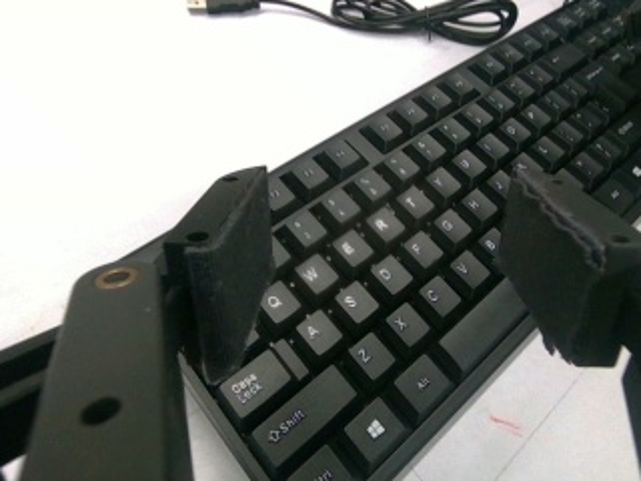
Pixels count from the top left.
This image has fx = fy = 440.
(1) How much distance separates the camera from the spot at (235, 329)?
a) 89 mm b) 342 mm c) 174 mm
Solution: a
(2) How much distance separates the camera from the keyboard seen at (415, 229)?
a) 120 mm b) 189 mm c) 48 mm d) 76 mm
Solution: b
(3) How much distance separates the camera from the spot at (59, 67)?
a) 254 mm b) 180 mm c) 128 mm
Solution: a
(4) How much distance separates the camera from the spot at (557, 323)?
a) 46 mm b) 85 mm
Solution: b
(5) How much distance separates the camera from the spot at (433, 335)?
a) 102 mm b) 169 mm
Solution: b
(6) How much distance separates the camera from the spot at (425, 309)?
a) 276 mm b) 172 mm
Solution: b
